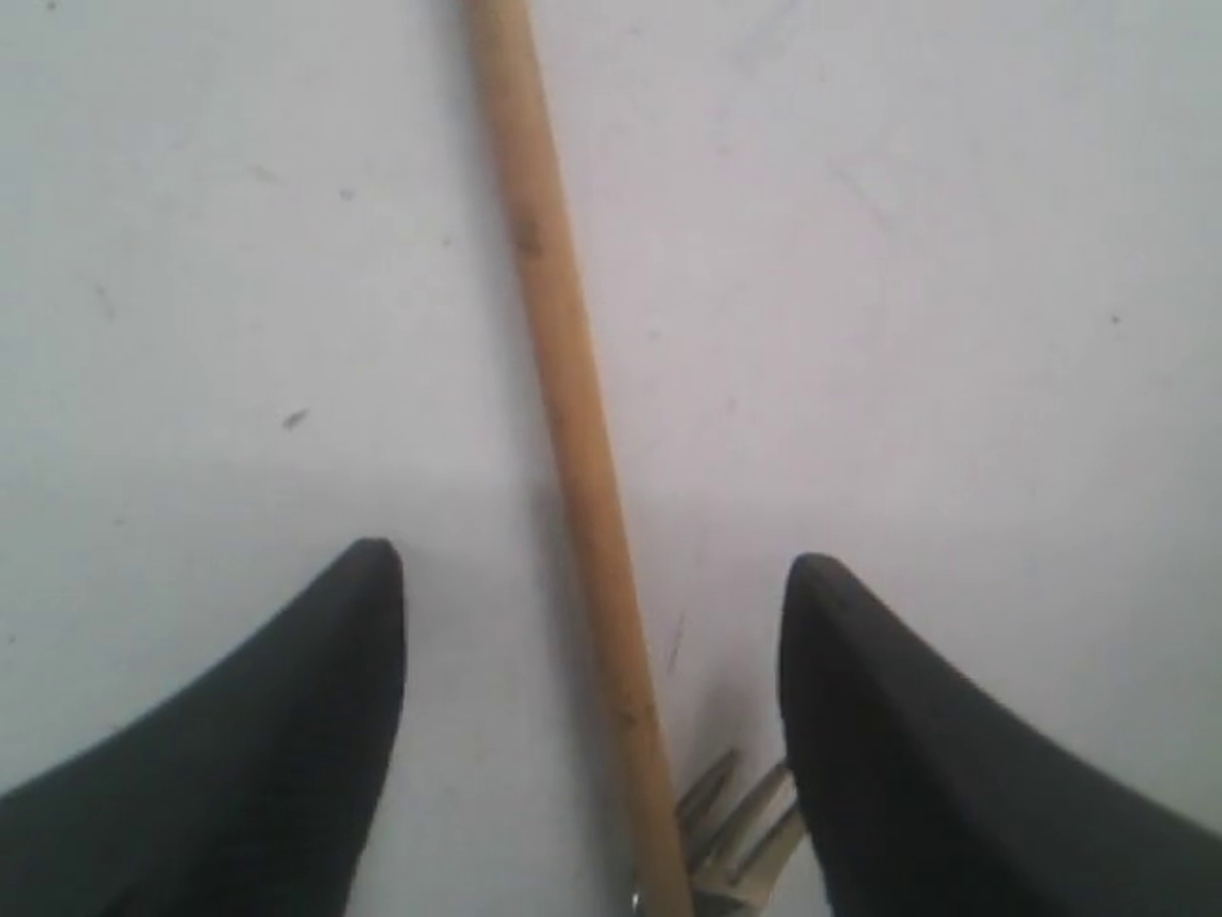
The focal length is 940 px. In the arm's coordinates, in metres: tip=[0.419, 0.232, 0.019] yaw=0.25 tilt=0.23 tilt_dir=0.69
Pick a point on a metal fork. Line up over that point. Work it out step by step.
Metal fork: at (732, 883)
Spot straight below the gripper: (574, 599)
Error right in the image ~ 0.027 m
Error up in the image ~ -0.052 m
Image right, in the arm's axes = (cos(yaw), sin(yaw)) = (cos(0.25), sin(0.25)) = (0.969, 0.247)
Image up, in the arm's axes = (-sin(yaw), cos(yaw)) = (-0.247, 0.969)
Move = error right * image right + error up * image up = 0.027 * (0.969, 0.247) + (-0.052) * (-0.247, 0.969) = (0.039, -0.044) m
Target = tip + move = (0.419, 0.232) + (0.039, -0.044) = (0.458, 0.188) m
Distance to move = sqrt(0.039**2 + (-0.044)**2) = 0.059 m
Lined up before the move (within 0.02 m)? 0.059 >= 0.02, so no
